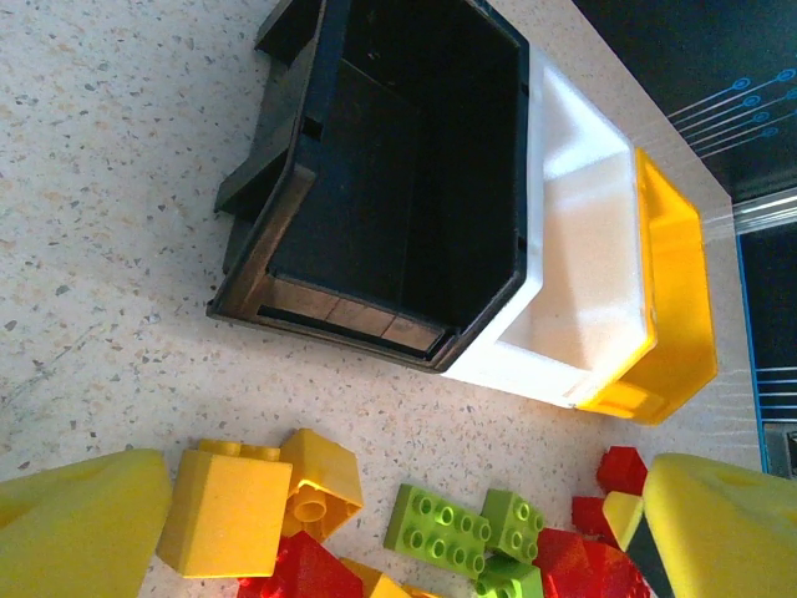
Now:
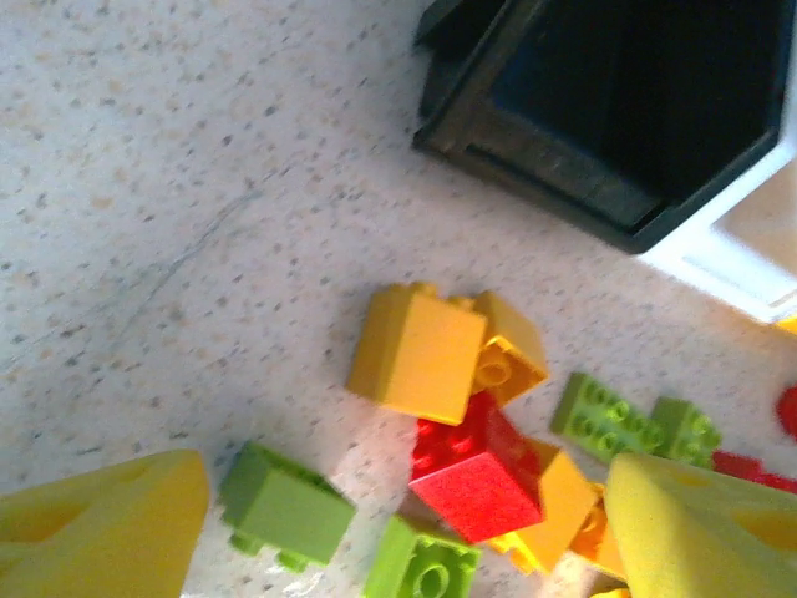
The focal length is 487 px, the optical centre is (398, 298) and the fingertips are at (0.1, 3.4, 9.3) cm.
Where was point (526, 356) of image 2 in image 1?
[335, 493]
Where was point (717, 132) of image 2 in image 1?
[485, 269]
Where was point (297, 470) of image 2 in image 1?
out of view
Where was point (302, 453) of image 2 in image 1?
out of view
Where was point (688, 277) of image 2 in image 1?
[489, 384]
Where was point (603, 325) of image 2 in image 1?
[426, 434]
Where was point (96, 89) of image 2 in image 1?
out of view
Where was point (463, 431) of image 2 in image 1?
[275, 582]
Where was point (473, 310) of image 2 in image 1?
[278, 459]
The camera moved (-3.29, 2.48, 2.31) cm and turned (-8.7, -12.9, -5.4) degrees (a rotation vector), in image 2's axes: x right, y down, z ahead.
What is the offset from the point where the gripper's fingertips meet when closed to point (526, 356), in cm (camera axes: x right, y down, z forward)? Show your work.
In image 1: (335, 493)
Lens distortion: small
Corrected for the turn = (335, 493) rotated by (8.7, 12.9, 5.4) degrees = (432, 409)
Shift in x = 432 - 526 = -94 px
Pixels from centre = 432 - 398 = 34 px
Depth = (focal length * move right - pixels from centre * move ahead) / shift = (487 * (-3.29) - 34 * 2.31) / (-94) = (-1602.23 - 78.54) / (-94) = -1680.77 / (-94) = 17.9 cm
Right of the camera = (x - centre x) * depth / focal length = (526 - 398) * 17.9 / 487 = 4.7 cm
Down from the camera = (y - centre y) * depth / focal length = (356 - 298) * 17.9 / 487 = 2.1 cm
Offset = (right, down, depth) - fingertips = (4.7, 2.1, 17.9) - (0.1, 3.4, 9.3) = (4.6, -1.3, 8.6) cm
Between the fingers? no
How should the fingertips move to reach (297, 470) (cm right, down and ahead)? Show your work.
In image 1: out of view, so can't triangulate
Depth by eye ≈ 16.2 cm
Right of the camera = (x - centre x) * depth / focal length = (297 - 398) * 16.2 / 487 = -3.4 cm
Down from the camera = (y - centre y) * depth / focal length = (470 - 298) * 16.2 / 487 = 5.7 cm
Offset = (right, down, depth) - fingertips = (-3.4, 5.7, 16.2) - (0.1, 3.4, 9.3) = (-3.5, 2.3, 6.9) cm
Between the fingers? no
